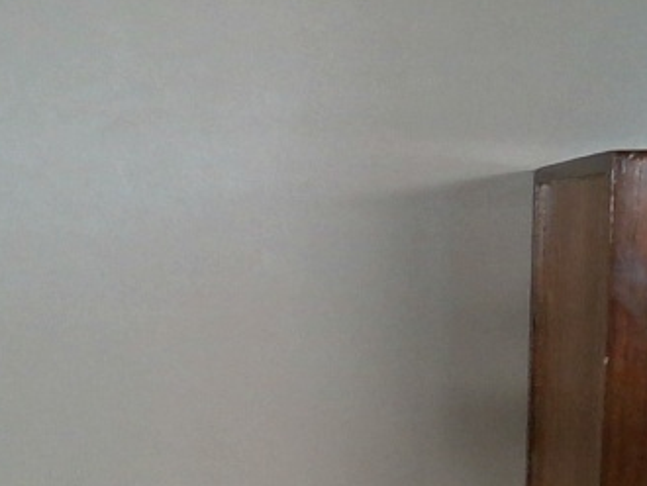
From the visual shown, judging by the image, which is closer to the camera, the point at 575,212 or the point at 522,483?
the point at 575,212

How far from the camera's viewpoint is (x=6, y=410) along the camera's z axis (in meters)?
0.657

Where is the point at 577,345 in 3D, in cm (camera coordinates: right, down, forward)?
(16.0, 6.5, 47.0)

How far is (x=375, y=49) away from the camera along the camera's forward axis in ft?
2.037

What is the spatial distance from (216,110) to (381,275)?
0.189 m

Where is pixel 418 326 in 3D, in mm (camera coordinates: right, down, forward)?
(79, 70, 626)

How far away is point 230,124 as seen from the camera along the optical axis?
63.2 centimetres

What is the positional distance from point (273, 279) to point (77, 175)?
18.4 centimetres

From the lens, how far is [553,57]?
2.003 ft

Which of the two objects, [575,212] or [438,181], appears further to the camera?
[438,181]

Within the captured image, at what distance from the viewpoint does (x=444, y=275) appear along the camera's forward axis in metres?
0.623

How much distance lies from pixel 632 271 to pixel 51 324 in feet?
1.545

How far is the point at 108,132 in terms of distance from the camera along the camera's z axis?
64.0cm

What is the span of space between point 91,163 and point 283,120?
0.536ft

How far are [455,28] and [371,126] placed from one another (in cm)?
10.0

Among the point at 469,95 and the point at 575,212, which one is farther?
the point at 469,95

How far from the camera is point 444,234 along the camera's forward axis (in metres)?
0.622

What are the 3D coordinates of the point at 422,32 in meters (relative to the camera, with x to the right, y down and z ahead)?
(0.079, -0.165, 0.618)

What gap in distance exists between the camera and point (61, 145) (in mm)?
644

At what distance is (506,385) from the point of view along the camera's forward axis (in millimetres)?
622

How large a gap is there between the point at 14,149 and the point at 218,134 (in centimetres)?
17.2
